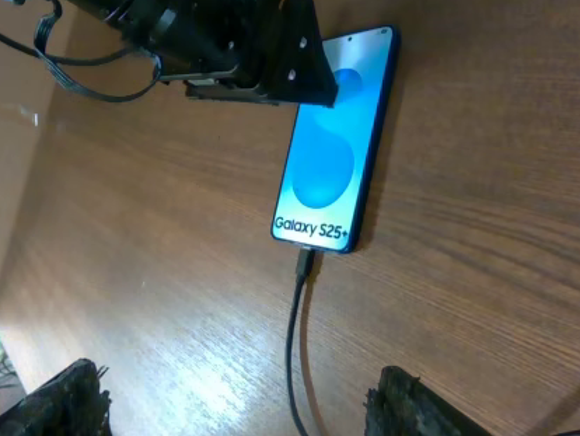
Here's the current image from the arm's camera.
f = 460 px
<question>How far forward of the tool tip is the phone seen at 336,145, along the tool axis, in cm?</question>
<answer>24.2 cm</answer>
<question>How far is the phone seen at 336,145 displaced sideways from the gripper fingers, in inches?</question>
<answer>right 2.6 in</answer>
